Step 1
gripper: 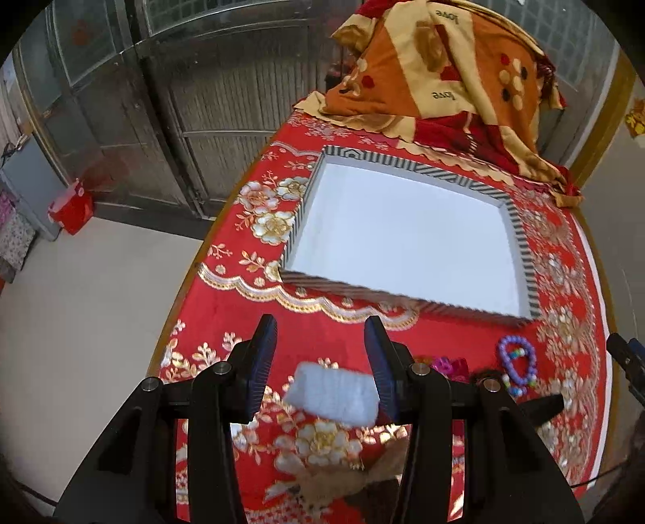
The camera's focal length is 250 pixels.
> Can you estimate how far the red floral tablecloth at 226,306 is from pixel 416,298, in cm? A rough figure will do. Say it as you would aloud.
twenty centimetres
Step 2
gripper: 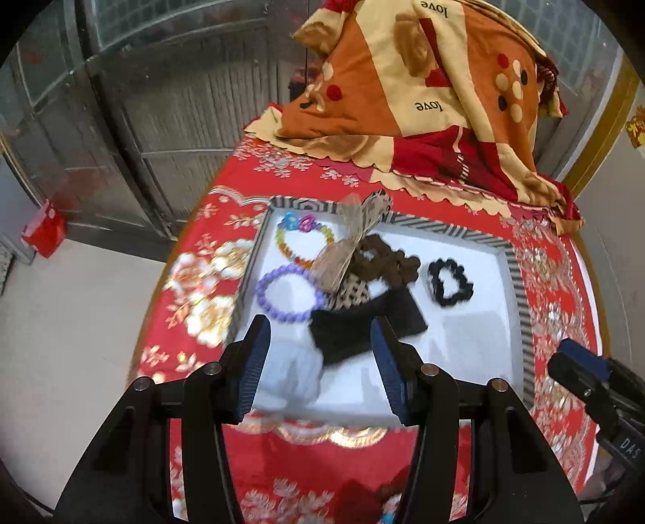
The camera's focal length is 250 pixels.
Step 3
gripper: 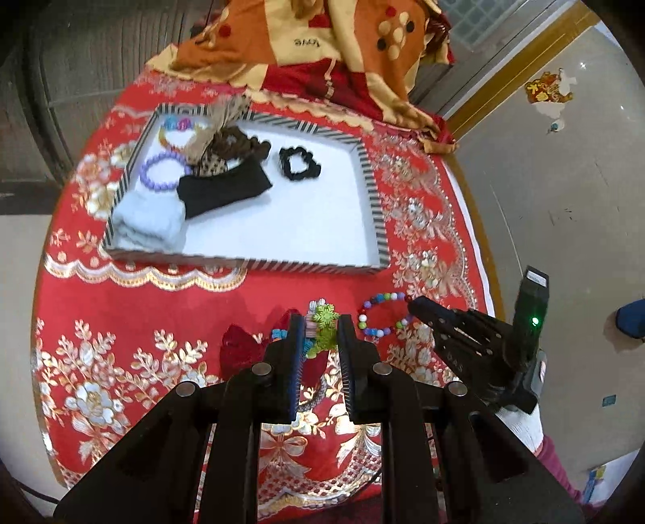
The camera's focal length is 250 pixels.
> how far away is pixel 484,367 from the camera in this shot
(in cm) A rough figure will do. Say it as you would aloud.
sixteen centimetres
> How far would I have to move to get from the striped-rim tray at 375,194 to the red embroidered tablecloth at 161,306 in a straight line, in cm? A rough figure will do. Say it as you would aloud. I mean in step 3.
thirty-one centimetres
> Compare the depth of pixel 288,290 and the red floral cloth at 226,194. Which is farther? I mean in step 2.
the red floral cloth at 226,194
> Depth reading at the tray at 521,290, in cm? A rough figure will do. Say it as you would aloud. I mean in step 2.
twenty-four centimetres
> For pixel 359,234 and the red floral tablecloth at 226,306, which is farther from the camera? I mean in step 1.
pixel 359,234
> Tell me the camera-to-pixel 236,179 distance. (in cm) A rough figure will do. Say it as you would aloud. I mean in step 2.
thirty-four centimetres
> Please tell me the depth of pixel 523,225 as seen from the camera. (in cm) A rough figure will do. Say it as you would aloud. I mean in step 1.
thirty-four centimetres
